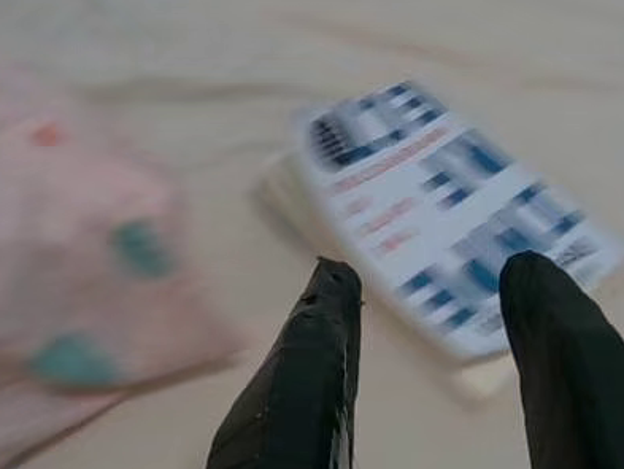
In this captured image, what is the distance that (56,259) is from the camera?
0.952 feet

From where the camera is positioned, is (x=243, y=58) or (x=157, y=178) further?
(x=243, y=58)

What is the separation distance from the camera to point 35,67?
1.633 ft

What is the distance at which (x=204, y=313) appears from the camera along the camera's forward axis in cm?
32.4

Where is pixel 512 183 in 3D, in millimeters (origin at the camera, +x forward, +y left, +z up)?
(410, -130, 33)

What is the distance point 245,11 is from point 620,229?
1.104ft

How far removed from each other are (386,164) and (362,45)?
0.142 m

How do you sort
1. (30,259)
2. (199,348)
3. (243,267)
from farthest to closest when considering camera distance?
(243,267), (199,348), (30,259)

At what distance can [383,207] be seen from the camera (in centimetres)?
38.7

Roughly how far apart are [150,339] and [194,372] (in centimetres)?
5.4

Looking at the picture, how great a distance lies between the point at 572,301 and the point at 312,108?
39.6 cm

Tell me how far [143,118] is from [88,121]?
0.146 meters

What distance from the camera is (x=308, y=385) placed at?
71 millimetres

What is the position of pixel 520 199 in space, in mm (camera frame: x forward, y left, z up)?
(402, -133, 22)

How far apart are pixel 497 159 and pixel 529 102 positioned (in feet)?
0.239

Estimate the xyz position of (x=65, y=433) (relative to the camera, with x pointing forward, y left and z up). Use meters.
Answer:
(0.353, 0.128, -0.104)

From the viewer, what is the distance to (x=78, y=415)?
13.38 inches

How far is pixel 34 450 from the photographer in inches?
13.76

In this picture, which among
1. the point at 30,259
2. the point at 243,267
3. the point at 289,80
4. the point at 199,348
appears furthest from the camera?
the point at 289,80

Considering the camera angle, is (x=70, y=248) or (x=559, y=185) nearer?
(x=70, y=248)

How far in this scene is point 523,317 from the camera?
0.092m

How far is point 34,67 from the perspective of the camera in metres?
0.498

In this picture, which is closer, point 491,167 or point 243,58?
point 491,167
